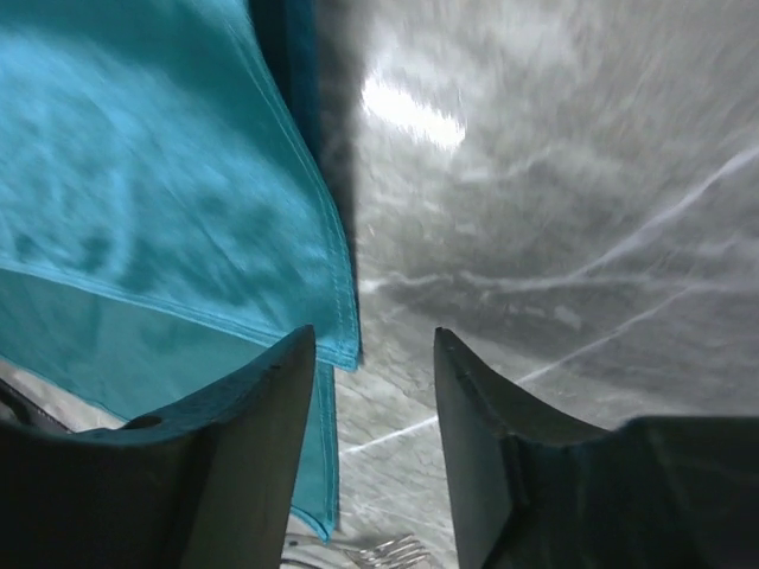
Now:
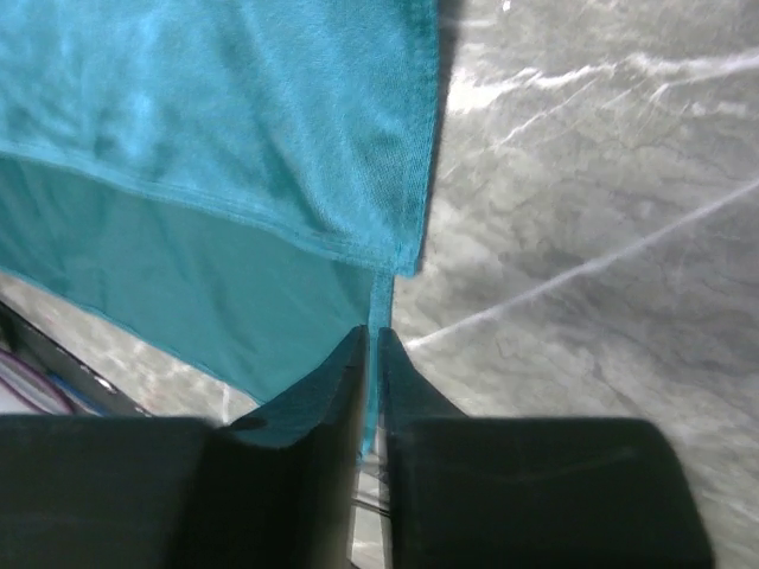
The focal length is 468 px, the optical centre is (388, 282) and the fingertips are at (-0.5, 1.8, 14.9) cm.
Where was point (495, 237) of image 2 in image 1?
[397, 378]
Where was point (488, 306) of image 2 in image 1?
[404, 426]
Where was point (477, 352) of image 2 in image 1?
[403, 459]
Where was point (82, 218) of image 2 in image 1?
[81, 334]
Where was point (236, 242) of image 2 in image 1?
[206, 361]
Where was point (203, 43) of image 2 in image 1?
[161, 193]
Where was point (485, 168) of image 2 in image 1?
[380, 332]
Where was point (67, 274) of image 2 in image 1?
[71, 375]
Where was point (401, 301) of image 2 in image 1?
[339, 417]
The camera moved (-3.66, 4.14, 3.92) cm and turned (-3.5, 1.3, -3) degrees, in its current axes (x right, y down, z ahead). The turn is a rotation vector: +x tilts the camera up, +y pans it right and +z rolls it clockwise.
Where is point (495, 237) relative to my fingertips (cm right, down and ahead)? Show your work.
Same point in image 1: (397, 378)
Lens distortion: small
Corrected for the turn = (397, 378) rotated by (3.5, -1.3, 3) degrees = (382, 349)
Disparity in x = 382 − 495 = -113 px
Pixels from centre = 382 − 388 = -6 px
Depth = (focal length × move right − pixels from centre × move ahead) / disparity = (468 × (-3.66) − (-6) × 3.92) / (-113) = (-1712.88 − (-23.52)) / (-113) = -1689.36 / (-113) = 15.0 cm
Right of the camera = (x − centre x) × depth / focal length = (495 − 388) × 15.0 / 468 = 3.4 cm
Down from the camera = (y − centre y) × depth / focal length = (237 − 282) × 15.0 / 468 = -1.4 cm
Offset = (right, down, depth) − fingertips = (3.4, -1.4, 15.0) − (-0.5, 1.8, 14.9) = (3.9, -3.2, 0.1) cm
Between the fingers? no
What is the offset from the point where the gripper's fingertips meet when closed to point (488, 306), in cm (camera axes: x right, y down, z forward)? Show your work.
Same point in image 1: (404, 426)
Lens distortion: small
Corrected for the turn = (404, 426) rotated by (3.5, -1.3, 3) degrees = (387, 396)
Disparity in x = 387 − 488 = -101 px
Pixels from centre = 387 − 388 = -1 px
Depth = (focal length × move right − pixels from centre × move ahead) / disparity = (468 × (-3.66) − (-1) × 3.92) / (-101) = (-1712.88 − (-3.92)) / (-101) = -1708.96 / (-101) = 16.9 cm
Right of the camera = (x − centre x) × depth / focal length = (488 − 388) × 16.9 / 468 = 3.6 cm
Down from the camera = (y − centre y) × depth / focal length = (306 − 282) × 16.9 / 468 = 0.9 cm
Offset = (right, down, depth) − fingertips = (3.6, 0.9, 16.9) − (-0.5, 1.8, 14.9) = (4.1, -0.9, 2.0) cm
Between the fingers? no
